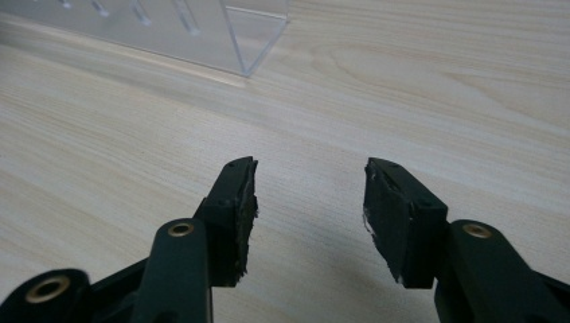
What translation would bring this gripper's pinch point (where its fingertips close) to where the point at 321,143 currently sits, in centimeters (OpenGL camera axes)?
(1.2, 1.6, -5.1)

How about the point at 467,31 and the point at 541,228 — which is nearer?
the point at 541,228

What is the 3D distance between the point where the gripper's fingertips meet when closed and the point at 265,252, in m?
0.047

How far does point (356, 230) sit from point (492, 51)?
0.148m

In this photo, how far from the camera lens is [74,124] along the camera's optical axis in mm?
196

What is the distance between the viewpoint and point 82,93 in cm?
21.0

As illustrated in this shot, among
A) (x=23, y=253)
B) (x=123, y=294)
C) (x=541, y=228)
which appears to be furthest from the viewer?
(x=23, y=253)

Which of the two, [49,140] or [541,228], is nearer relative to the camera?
[541,228]

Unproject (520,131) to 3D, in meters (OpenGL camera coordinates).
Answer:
(0.124, 0.016, -0.152)

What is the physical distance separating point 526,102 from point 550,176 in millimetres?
46

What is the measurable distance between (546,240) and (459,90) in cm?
8.9

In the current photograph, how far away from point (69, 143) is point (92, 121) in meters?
0.019

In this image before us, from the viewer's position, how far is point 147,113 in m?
0.192

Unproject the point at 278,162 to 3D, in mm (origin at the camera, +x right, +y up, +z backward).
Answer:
(-3, -1, -161)

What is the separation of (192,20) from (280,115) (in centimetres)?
7.5

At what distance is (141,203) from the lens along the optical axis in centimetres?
15.8

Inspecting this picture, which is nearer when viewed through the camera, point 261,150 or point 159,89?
point 261,150

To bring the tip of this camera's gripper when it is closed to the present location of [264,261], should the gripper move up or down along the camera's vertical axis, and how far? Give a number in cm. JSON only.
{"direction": "down", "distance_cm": 4.0}

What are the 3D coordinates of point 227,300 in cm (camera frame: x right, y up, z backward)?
(-2.5, -6.1, -12.8)

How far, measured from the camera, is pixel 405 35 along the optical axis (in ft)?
0.655

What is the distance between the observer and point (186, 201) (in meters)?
0.155

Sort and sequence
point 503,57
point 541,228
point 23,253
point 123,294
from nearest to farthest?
point 123,294, point 541,228, point 23,253, point 503,57

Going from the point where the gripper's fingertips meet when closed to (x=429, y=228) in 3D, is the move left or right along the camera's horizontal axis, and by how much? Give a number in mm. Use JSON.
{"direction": "right", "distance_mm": 26}

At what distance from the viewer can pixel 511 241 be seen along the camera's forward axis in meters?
0.126

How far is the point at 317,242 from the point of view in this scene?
0.445 feet

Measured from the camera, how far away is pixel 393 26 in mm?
206

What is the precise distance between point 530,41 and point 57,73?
336mm
